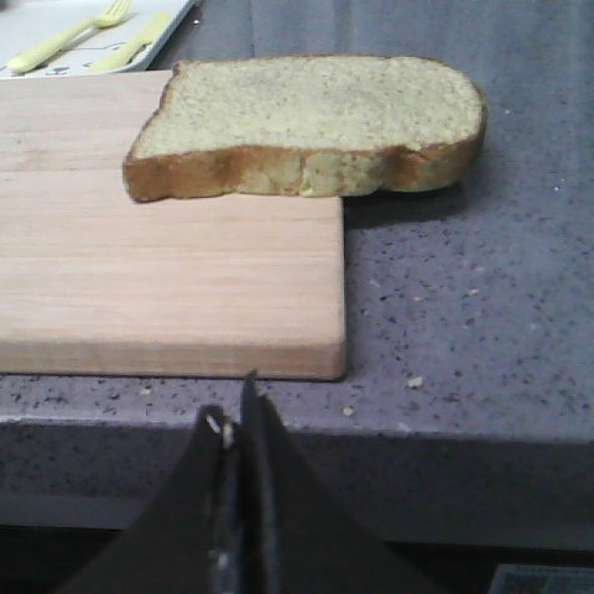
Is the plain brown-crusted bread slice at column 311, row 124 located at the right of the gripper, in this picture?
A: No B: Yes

B

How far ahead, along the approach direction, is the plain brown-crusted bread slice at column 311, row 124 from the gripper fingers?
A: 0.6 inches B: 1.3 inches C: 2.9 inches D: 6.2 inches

D

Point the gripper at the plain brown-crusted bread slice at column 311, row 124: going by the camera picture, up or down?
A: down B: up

B

